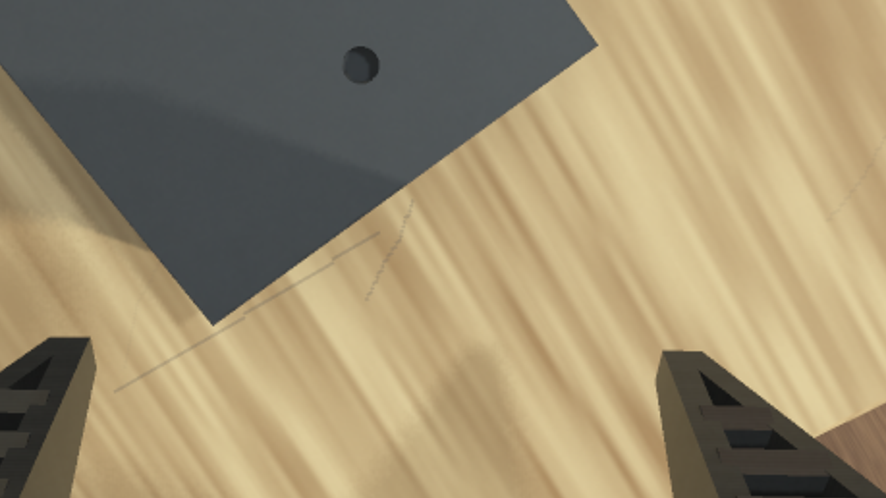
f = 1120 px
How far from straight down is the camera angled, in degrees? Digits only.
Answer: 15
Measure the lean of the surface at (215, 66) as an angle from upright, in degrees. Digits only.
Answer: 90
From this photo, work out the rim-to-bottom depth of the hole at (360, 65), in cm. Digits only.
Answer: 0.4
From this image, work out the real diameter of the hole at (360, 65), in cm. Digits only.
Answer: 0.5
